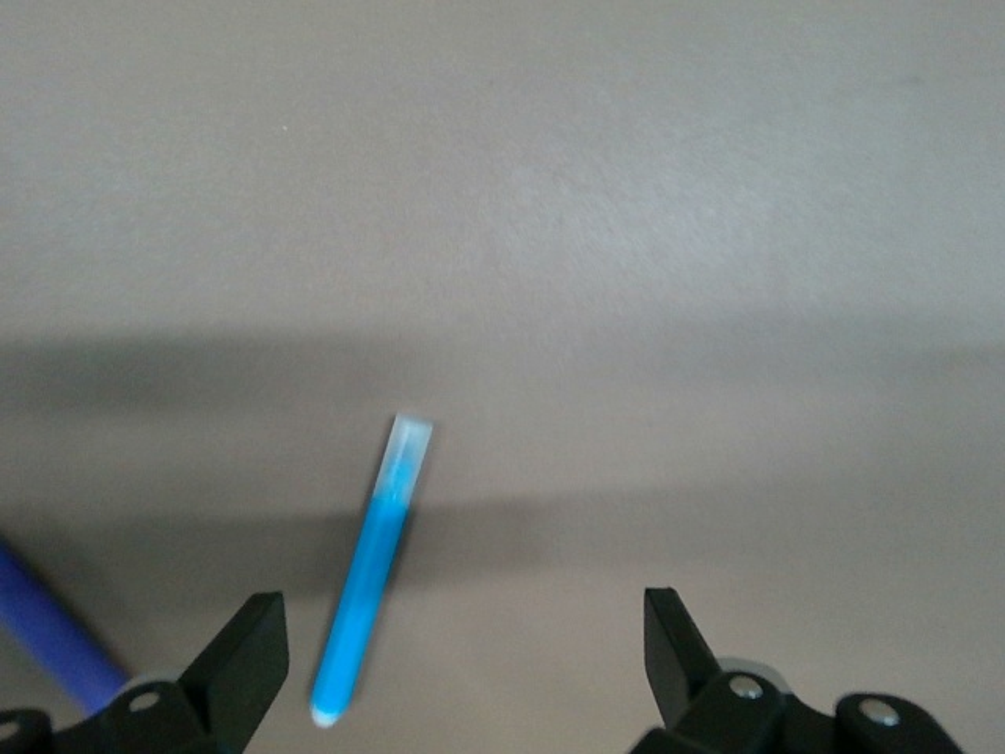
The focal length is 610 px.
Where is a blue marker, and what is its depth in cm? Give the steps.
Pixel: (372, 572)
Endpoints: (350, 567), (389, 579)
Size in the image = sqrt((389 - 350)**2 + (579 - 567)**2) = 41 px
Actual size ~ 1.7 cm
Distance from the camera = focal length * actual size / size in the image = 610 * 1.7 / 41 = 25.3 cm
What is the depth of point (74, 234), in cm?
22.5
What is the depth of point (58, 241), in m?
0.225
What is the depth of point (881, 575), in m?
0.285
